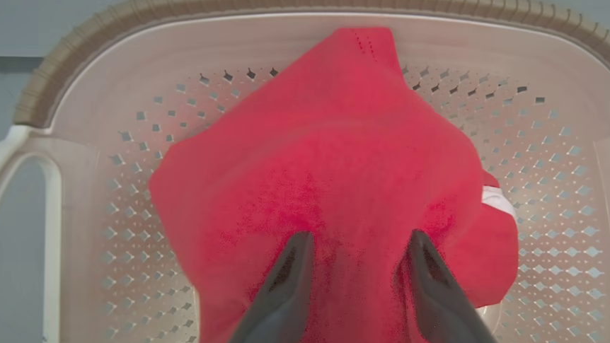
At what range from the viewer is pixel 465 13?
0.161m

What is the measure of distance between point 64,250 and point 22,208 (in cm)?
12.3

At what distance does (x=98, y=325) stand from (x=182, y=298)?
0.046 metres

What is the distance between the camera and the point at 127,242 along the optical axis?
0.193 m

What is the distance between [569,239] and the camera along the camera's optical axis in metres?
0.160

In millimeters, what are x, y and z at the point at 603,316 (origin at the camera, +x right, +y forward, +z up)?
(139, 135, -67)

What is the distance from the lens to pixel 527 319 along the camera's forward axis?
0.176 m

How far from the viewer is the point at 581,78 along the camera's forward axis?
15.1cm

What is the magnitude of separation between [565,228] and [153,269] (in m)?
0.226

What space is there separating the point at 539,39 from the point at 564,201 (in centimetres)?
8.4

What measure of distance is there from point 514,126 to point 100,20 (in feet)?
0.698

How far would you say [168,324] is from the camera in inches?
7.76

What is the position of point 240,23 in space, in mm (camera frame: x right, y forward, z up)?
(-29, 171, 67)

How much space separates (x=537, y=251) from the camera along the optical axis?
0.179 metres

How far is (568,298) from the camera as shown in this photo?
155mm

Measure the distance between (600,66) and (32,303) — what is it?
1.169ft

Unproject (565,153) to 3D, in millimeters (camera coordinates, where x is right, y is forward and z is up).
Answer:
(137, 164, 10)

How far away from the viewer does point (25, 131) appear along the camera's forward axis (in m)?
0.154
